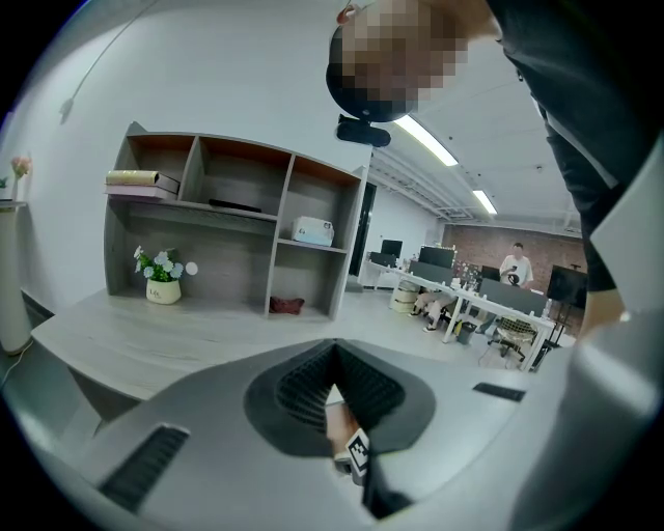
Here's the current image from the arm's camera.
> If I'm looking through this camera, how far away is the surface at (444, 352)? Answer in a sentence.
The surface at (444, 352) has a depth from the camera of 152cm.
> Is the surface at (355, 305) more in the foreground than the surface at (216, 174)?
no
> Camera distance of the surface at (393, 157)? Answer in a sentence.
Measured from the camera, the surface at (393, 157) is 231cm away.
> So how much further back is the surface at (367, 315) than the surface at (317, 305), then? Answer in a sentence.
Seen from the camera, the surface at (367, 315) lies further off than the surface at (317, 305) by about 163cm.
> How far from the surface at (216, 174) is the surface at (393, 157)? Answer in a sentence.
The straight-line distance between the surface at (393, 157) and the surface at (216, 174) is 287cm.
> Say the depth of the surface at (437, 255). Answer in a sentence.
The distance from the camera to the surface at (437, 255) comes out to 213cm.
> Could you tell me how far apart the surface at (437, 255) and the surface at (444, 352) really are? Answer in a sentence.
The surface at (444, 352) lies at a distance from the surface at (437, 255) of about 137cm.
